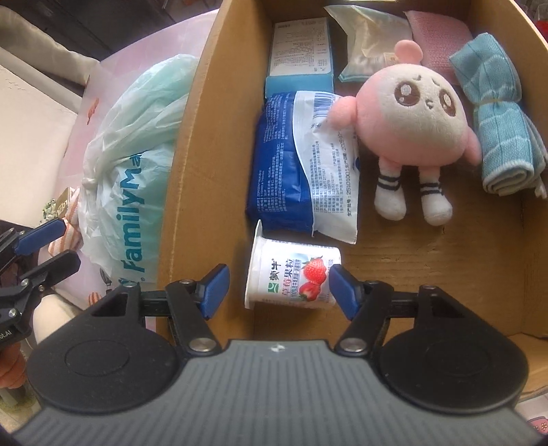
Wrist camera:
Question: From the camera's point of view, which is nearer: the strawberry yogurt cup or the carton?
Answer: Of the strawberry yogurt cup and the carton, the camera is closer to the strawberry yogurt cup.

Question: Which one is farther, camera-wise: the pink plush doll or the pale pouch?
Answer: Between the pale pouch and the pink plush doll, the one that lies farther from the camera is the pale pouch.

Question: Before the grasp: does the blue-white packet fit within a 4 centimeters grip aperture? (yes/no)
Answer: no

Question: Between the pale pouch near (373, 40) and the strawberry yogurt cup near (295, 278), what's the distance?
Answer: The distance separating the pale pouch and the strawberry yogurt cup is roughly 23.9 centimeters.

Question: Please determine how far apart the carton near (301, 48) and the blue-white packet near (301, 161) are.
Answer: The direct distance between the carton and the blue-white packet works out to 15.9 centimeters.

